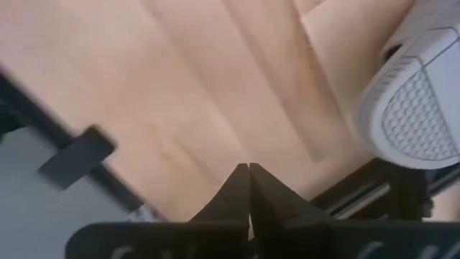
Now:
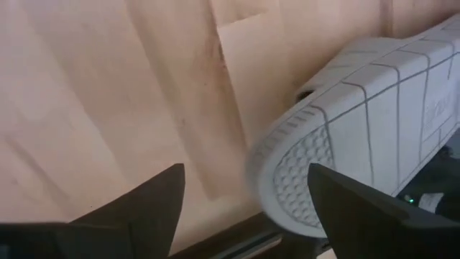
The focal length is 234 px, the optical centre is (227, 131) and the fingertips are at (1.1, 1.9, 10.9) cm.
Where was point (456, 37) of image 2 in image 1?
out of view
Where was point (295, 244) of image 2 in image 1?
[406, 184]
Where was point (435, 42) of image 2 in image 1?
out of view
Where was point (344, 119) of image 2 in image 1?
[440, 60]
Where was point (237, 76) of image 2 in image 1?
[324, 52]
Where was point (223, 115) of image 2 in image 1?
[316, 89]
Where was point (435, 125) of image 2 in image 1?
out of view
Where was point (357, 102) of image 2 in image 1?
[450, 42]
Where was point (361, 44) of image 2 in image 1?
out of view
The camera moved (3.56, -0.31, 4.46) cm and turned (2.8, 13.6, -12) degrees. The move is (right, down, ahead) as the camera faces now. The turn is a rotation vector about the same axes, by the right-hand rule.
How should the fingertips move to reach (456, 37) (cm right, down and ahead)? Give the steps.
Same point in image 1: out of view, so can't triangulate
Estimated depth ≈ 14.5 cm
Right of the camera = (x - centre x) × depth / focal length = (456 - 227) × 14.5 / 234 = 14.2 cm
Down from the camera = (y - centre y) × depth / focal length = (37 - 131) × 14.5 / 234 = -5.8 cm
Offset = (right, down, depth) - fingertips = (14.2, -5.8, 14.5) - (1.1, 1.9, 10.9) = (13.1, -7.7, 3.6) cm
Would closing now pinch that exact spot? no
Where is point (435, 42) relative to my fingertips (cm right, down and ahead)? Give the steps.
Same point in image 1: out of view, so can't triangulate
Estimated depth ≈ 14.4 cm
Right of the camera ≈ 13.0 cm
Down from the camera ≈ -5.6 cm
Offset = (right, down, depth) - fingertips = (13.0, -5.6, 14.4) - (1.1, 1.9, 10.9) = (11.9, -7.5, 3.5) cm
Would closing now pinch that exact spot? no
